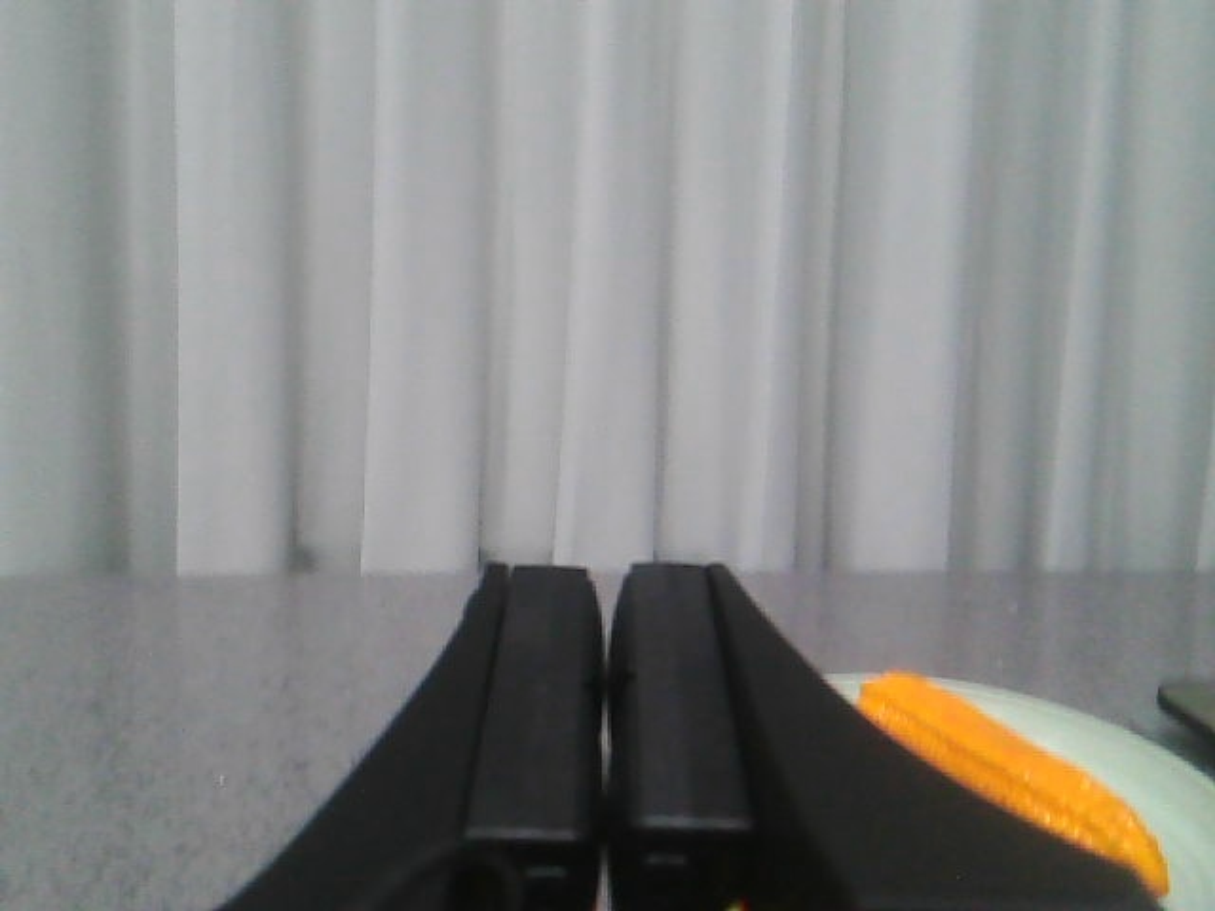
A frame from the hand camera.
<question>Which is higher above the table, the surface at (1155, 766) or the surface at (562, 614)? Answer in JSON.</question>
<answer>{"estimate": "surface at (562, 614)"}</answer>
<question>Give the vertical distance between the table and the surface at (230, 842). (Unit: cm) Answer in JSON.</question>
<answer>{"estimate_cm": 0.0}</answer>
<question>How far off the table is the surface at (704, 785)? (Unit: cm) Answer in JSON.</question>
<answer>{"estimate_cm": 15.2}</answer>
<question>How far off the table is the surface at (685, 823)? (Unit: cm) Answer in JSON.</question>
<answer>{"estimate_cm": 15.1}</answer>
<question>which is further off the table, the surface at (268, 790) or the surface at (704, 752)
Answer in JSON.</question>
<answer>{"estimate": "surface at (704, 752)"}</answer>
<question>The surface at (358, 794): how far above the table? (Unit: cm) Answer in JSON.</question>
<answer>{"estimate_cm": 15.5}</answer>
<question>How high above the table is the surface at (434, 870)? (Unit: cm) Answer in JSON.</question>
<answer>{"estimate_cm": 15.3}</answer>
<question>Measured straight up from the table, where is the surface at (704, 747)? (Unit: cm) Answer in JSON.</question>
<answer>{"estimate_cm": 15.3}</answer>
